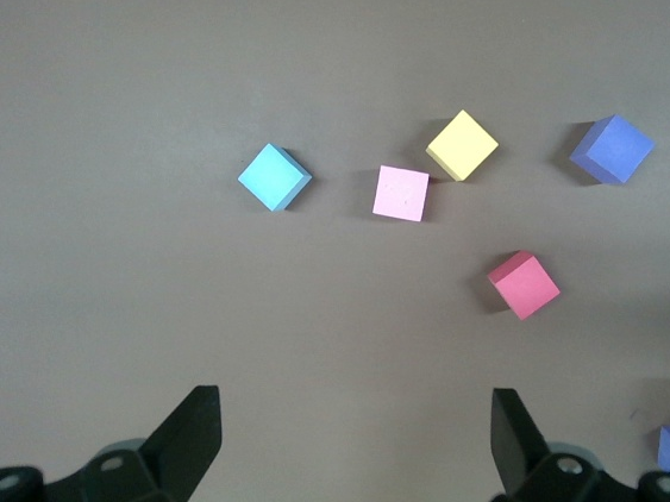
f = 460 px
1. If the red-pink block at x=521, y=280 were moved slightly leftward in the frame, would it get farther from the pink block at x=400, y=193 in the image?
no
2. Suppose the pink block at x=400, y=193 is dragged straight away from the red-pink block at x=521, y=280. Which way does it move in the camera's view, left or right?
left
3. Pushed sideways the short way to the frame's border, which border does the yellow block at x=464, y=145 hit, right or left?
right
